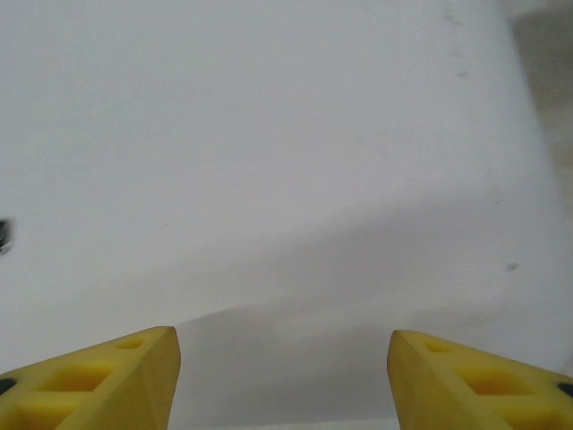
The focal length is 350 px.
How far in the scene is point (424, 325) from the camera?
111 millimetres

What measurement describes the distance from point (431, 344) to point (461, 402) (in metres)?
0.02

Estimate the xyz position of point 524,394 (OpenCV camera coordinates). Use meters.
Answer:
(0.043, 0.031, 0.062)

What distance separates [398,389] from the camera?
0.286 feet

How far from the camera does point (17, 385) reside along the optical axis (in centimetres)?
6.2

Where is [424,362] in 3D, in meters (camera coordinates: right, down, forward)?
(0.030, 0.030, 0.073)

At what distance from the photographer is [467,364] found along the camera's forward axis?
7.1cm

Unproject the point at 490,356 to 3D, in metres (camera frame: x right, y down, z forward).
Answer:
(0.044, 0.029, 0.074)

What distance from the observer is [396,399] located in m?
0.09

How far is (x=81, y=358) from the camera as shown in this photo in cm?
7.2

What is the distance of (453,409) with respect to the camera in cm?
6.1

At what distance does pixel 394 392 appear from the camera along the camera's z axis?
0.09 m

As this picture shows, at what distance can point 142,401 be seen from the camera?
0.07 metres
